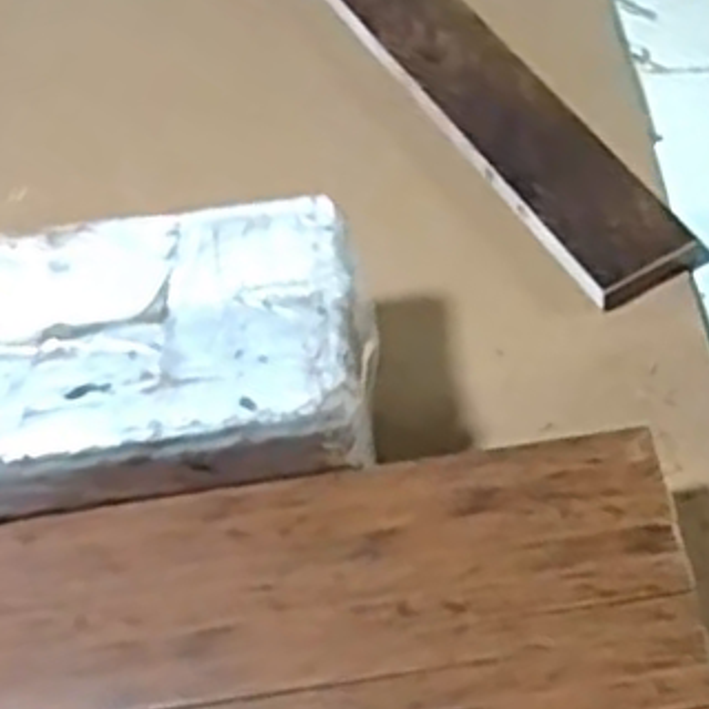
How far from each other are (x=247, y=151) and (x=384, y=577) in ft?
1.02

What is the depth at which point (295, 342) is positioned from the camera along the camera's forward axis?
53.0 centimetres

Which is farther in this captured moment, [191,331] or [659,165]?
[659,165]

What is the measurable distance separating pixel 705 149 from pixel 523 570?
0.32m

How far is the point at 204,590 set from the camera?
1.670 ft

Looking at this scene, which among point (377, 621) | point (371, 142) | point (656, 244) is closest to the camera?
point (377, 621)

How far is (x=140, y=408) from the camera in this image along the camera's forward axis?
0.52 m

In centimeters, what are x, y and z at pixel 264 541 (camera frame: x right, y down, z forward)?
(-3.6, 7.5, 51.8)

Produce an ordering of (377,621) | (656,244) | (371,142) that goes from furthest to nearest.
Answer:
(371,142), (656,244), (377,621)

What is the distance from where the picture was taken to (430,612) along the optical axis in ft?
1.61

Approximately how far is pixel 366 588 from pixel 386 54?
1.165 ft

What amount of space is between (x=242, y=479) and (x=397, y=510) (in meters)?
0.06

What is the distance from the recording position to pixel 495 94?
709 mm

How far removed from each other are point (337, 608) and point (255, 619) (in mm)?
32

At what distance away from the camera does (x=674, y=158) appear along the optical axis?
70.2 centimetres

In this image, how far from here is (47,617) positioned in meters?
0.51

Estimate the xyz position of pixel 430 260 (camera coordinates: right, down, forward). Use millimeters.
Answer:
(40, -48, 663)

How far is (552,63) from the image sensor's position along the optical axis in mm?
736

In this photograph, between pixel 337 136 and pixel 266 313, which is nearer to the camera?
pixel 266 313

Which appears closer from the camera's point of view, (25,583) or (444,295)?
(25,583)

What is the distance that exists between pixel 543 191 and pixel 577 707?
0.991ft

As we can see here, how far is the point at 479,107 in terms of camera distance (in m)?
0.70

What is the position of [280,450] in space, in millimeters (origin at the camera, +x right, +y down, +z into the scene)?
(-30, 39, 523)
